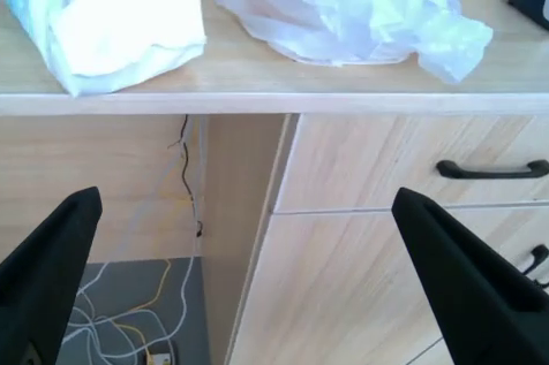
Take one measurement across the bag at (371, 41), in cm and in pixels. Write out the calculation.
Physical size ≈ 17.5 cm
Endpoints: (267, 41), (488, 41)
Apparent size = 488 - 267 = 221 px
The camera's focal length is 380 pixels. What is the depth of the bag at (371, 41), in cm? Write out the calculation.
Distance = focal length · physical size / apparent size = 380 · 17.5 / 221 = 30.1 cm
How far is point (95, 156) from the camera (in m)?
0.940
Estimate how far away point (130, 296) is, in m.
1.222
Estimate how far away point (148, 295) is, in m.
1.227
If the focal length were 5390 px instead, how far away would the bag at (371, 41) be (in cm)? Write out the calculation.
Distance = focal length · physical size / apparent size = 5390 · 17.5 / 221 = 426.8 cm
